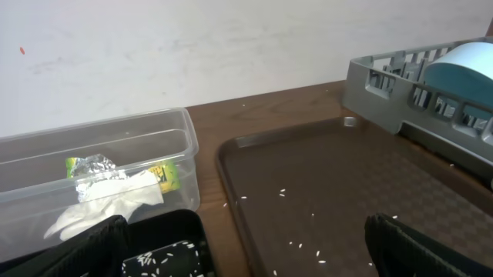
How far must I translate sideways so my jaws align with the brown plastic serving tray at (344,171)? The TCP must translate sideways to align with the brown plastic serving tray at (344,171), by 14.3 centimeters to the right.
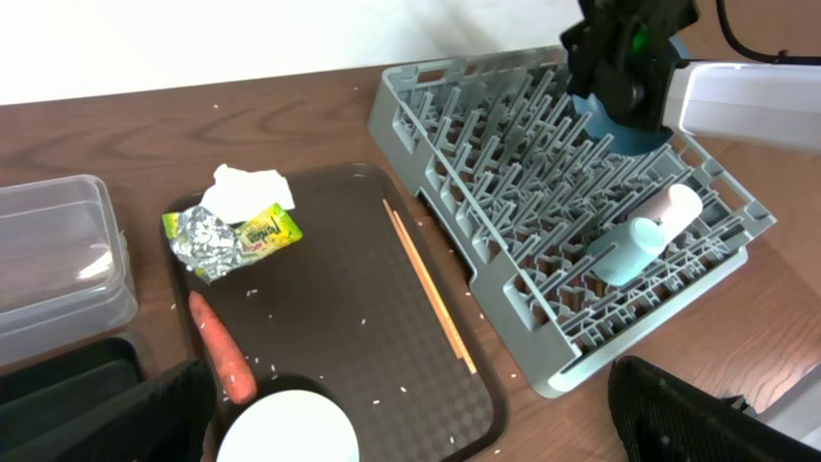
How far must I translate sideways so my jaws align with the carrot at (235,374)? The TCP must translate sideways to align with the carrot at (235,374), by 17.2 centimeters to the left.
